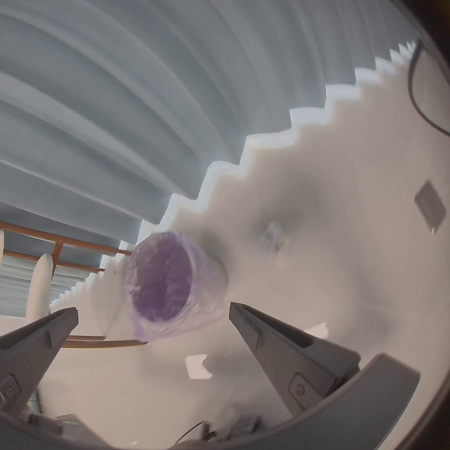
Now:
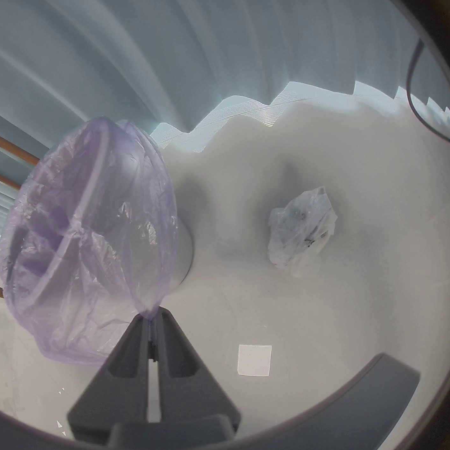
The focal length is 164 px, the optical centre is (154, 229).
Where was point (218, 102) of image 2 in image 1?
[205, 171]
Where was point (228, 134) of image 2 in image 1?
[219, 192]
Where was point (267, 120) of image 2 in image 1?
[240, 174]
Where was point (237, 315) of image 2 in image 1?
[261, 296]
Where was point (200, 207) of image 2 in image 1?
[220, 246]
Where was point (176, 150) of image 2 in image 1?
[190, 212]
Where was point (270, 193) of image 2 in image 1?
[255, 225]
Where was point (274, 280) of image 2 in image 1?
[273, 271]
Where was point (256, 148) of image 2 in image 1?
[239, 198]
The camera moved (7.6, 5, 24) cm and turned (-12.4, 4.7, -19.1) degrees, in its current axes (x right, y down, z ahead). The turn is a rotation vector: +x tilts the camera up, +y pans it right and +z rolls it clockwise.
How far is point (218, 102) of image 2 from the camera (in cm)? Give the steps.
Match in image 1: (205, 171)
Lens distortion: too large to triangulate
Depth by eye: about 37.1 cm
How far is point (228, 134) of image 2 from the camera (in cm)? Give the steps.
Match in image 1: (219, 192)
Lens distortion: too large to triangulate
Depth by eye: about 35.8 cm
